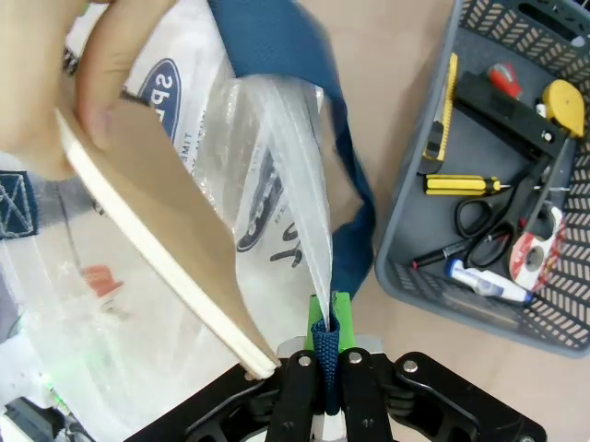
Question: What's the range from the camera to the spot at pixel (503, 69)?
Answer: About 29.3 centimetres from the camera.

Question: Between the spot at pixel (459, 160) and the spot at pixel (520, 187), what's the distance?
Answer: roughly 7.2 centimetres

Question: Which sits further from the lens, the spot at pixel (532, 310) or the spot at pixel (557, 152)?
Answer: The more distant is the spot at pixel (532, 310).

Question: The spot at pixel (557, 152) to the spot at pixel (359, 127), how far?
Answer: Approximately 21.2 centimetres.

Question: How far does the camera sit from the spot at pixel (49, 389)?
Answer: 48.3 centimetres, roughly.

Question: Depth to the spot at pixel (459, 160), please.
Answer: The spot at pixel (459, 160) sits about 31.8 centimetres away.

